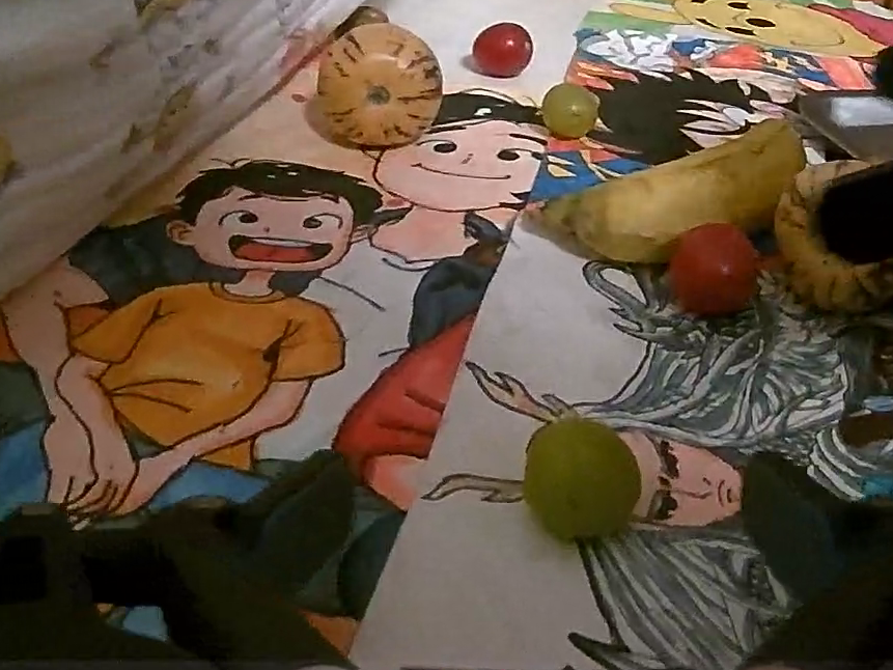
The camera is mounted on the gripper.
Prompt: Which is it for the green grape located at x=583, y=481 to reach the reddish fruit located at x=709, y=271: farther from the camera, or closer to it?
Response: farther

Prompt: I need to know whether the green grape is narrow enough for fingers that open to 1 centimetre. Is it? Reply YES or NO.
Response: NO

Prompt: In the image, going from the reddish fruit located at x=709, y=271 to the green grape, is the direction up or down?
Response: down

